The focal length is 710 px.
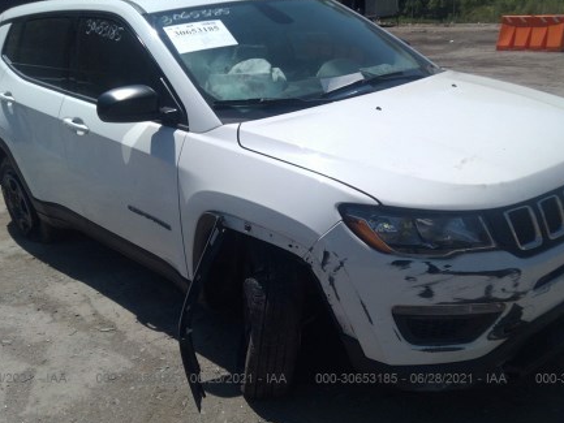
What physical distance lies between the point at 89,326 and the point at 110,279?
659 mm

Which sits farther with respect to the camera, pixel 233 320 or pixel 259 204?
pixel 233 320

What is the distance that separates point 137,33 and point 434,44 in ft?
55.3

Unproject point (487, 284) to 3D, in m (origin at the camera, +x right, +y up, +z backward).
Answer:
(0.75, -0.27, -2.56)

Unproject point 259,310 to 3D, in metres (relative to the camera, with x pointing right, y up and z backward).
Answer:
(-0.09, -0.42, -3.04)

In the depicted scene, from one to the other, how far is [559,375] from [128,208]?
7.69ft

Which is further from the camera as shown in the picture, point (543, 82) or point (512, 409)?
point (543, 82)

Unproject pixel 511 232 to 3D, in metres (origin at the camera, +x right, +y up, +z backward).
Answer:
(0.85, -0.08, -2.60)

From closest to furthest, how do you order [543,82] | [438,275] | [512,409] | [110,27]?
[438,275]
[512,409]
[110,27]
[543,82]

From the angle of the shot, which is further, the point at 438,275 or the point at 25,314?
the point at 25,314

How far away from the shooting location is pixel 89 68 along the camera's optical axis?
4214 mm

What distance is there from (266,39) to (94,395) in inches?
80.2

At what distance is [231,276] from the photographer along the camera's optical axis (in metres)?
3.54

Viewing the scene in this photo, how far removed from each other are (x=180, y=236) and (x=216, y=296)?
36 centimetres

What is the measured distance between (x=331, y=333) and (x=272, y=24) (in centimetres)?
172

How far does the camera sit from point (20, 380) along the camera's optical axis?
3.74 meters

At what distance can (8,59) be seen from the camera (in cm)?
516

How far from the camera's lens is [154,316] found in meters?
4.29

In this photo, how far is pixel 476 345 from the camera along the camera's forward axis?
268 centimetres

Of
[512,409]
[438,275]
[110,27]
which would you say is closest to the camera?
[438,275]

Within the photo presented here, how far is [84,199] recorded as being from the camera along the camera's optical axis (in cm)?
431

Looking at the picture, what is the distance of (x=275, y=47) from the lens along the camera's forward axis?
3798 mm

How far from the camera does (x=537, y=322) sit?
274 centimetres
